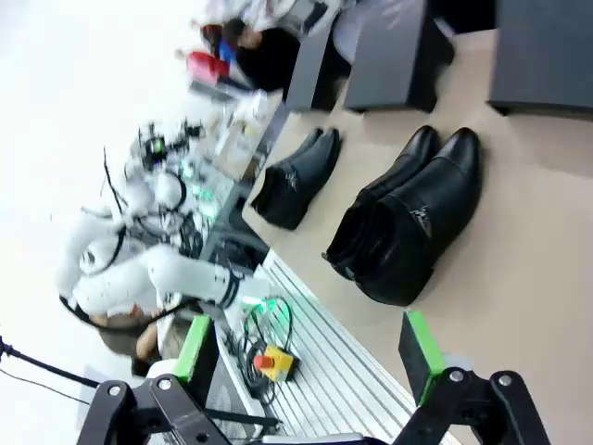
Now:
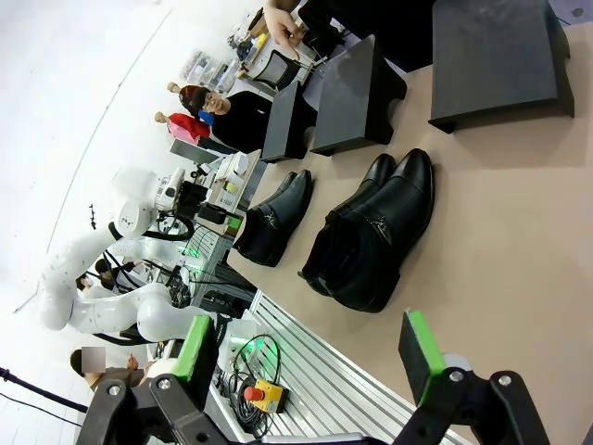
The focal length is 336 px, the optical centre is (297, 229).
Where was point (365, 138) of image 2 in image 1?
[406, 104]
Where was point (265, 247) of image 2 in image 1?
[284, 210]
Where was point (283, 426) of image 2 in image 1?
[291, 397]
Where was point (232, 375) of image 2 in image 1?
[241, 337]
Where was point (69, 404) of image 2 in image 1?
[72, 377]
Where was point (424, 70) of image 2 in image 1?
[480, 37]
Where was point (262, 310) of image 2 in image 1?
[276, 268]
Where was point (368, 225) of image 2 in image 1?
[407, 215]
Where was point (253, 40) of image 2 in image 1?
out of view
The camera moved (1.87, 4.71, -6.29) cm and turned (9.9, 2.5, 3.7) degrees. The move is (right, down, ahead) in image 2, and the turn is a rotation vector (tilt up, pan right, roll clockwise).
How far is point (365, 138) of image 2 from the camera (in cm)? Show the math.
Match in image 1: (406, 104)
Lens distortion: too large to triangulate
Estimated depth: about 62.2 cm
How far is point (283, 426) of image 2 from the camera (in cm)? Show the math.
Match in image 1: (291, 397)
Lens distortion: too large to triangulate
Estimated depth: about 76.7 cm
